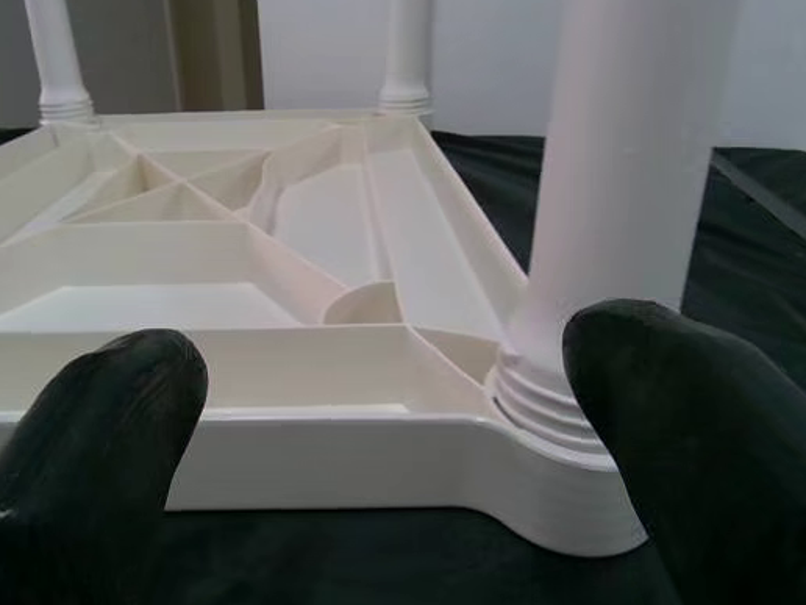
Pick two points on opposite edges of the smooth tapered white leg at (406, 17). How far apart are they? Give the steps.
Actual size ≈ 3.5 cm
Edges: (390, 17), (430, 18)
Size in the image = √((430 − 390)² + (18 − 17)²) = 40 px
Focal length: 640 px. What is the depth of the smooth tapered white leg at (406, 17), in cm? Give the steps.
Depth = focal length × actual size ÷ size in the image = 640 × 3.5 ÷ 40 = 56.0 cm
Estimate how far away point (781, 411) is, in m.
0.06
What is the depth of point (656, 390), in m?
0.08
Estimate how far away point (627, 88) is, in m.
0.13
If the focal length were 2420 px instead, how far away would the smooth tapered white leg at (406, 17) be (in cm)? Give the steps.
Depth = focal length × actual size ÷ size in the image = 2420 × 3.5 ÷ 40 = 211.8 cm
